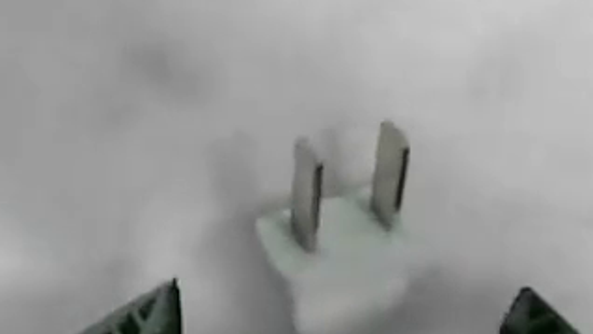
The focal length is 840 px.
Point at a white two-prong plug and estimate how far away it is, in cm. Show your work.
Position in the image: (340, 250)
Edge pixels: (280, 275), (412, 270)
Size in pixels = sqrt((412 - 280)^2 + (275 - 270)^2) = 132 px
Physical size: about 2.2 cm
Distance from the camera = focal length * physical size / size in pixels = 840 * 2.2 / 132 = 14.0 cm
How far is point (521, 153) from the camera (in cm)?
14.9
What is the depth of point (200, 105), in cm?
14.0
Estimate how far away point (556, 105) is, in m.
0.146
